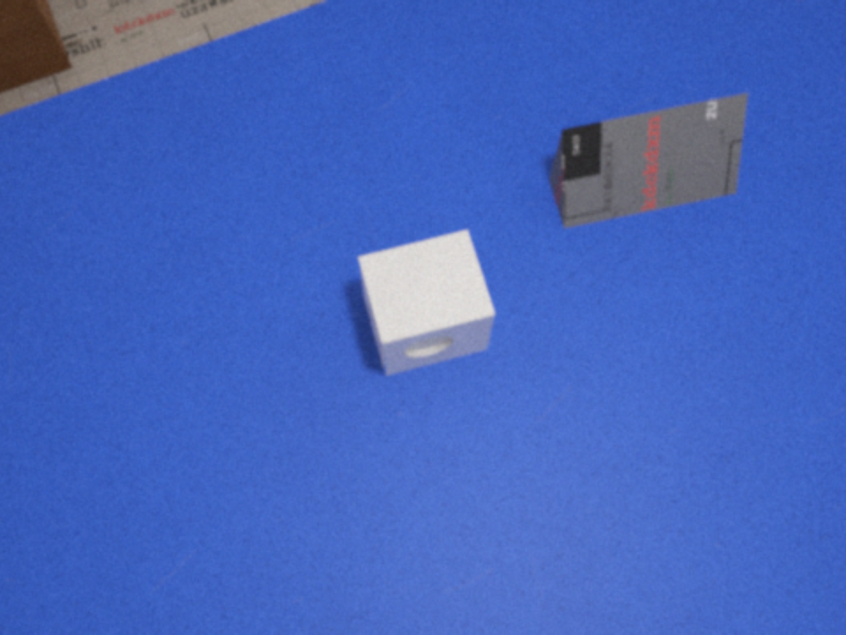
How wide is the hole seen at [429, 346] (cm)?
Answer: 3.0 cm
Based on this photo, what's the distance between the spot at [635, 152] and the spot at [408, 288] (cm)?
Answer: 17.8 cm
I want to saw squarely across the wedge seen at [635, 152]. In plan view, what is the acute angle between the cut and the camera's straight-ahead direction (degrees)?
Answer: 13°
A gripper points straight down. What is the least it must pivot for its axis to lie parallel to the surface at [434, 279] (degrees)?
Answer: 90°
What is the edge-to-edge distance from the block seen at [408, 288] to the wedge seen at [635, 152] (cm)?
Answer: 7.5 cm
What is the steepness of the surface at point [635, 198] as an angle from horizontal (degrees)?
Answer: 59°
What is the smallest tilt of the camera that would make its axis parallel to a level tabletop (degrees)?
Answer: 69°
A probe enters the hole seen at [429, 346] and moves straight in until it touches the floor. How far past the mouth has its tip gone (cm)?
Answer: 0.5 cm
